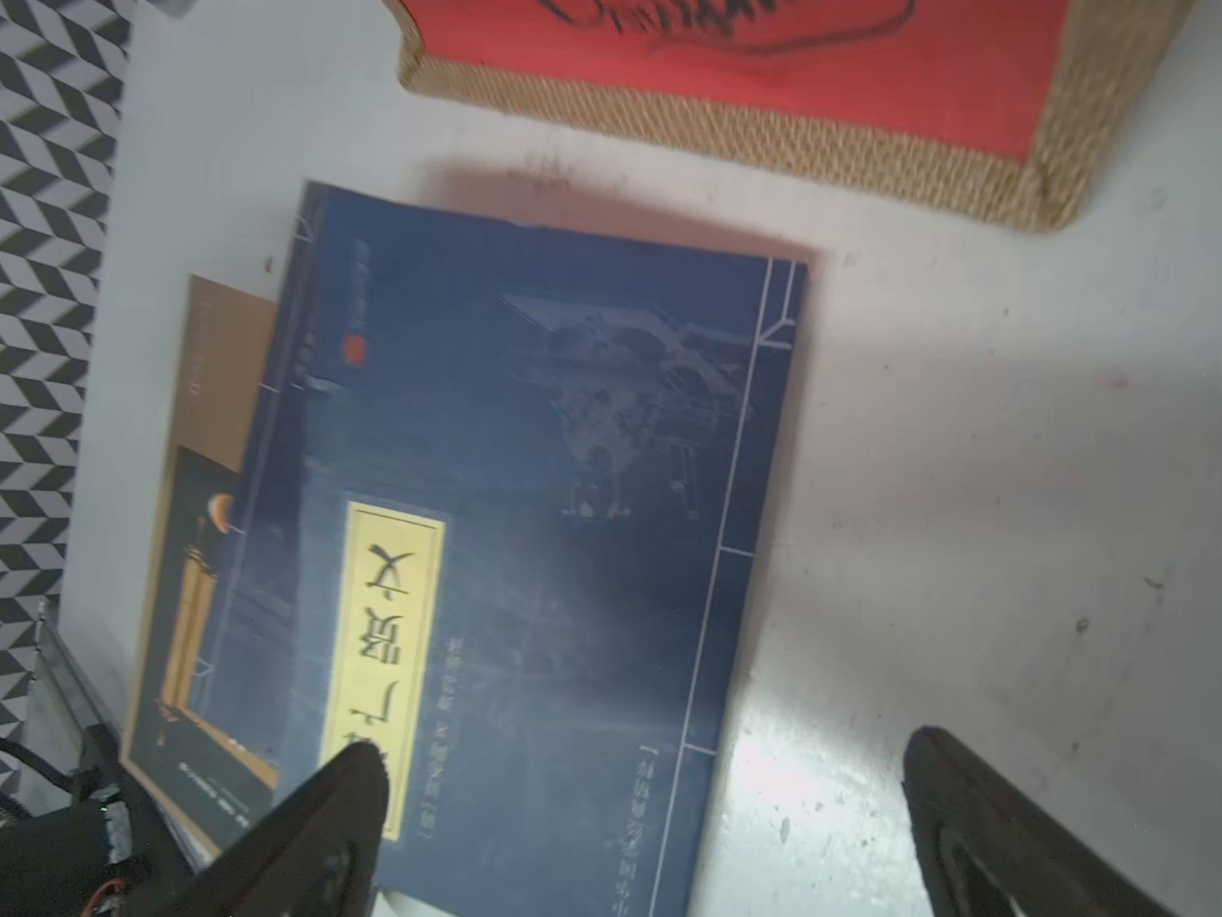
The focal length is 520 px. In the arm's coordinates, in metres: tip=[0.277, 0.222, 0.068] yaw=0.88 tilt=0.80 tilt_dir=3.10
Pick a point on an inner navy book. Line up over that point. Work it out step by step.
Inner navy book: pixel (487, 565)
Going straight down, the gripper lands at: (691, 706)
Error right in the image: about -0.049 m
Error up in the image: about 0.032 m
Image right, in the arm's axes = (cos(yaw), sin(yaw)) = (cos(0.88), sin(0.88)) = (0.637, 0.771)
Image up, in the arm's axes = (-sin(yaw), cos(yaw)) = (-0.771, 0.637)
Move = error right * image right + error up * image up = -0.049 * (0.637, 0.771) + 0.032 * (-0.771, 0.637) = (-0.056, -0.017) m
Goal = tip + move = (0.277, 0.222) + (-0.056, -0.017) = (0.221, 0.205) m
Length of the move = sqrt((-0.056)^2 + (-0.017)^2) = 0.059 m
Lined up already (within 0.02 m)? 0.059 >= 0.02, so no
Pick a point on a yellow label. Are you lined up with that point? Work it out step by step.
Yellow label: pixel (394, 542)
Going straight down, the gripper lands at: (691, 706)
Error right in the image: about -0.077 m
Error up in the image: about 0.038 m
Image right, in the arm's axes = (cos(yaw), sin(yaw)) = (cos(0.88), sin(0.88)) = (0.637, 0.771)
Image up, in the arm's axes = (-sin(yaw), cos(yaw)) = (-0.771, 0.637)
Move = error right * image right + error up * image up = -0.077 * (0.637, 0.771) + 0.038 * (-0.771, 0.637) = (-0.078, -0.035) m
Goal = tip + move = (0.277, 0.222) + (-0.078, -0.035) = (0.199, 0.187) m
Length of the move = sqrt((-0.078)^2 + (-0.035)^2) = 0.085 m
Lined up (within 0.02 m)? 0.085 >= 0.02, so no
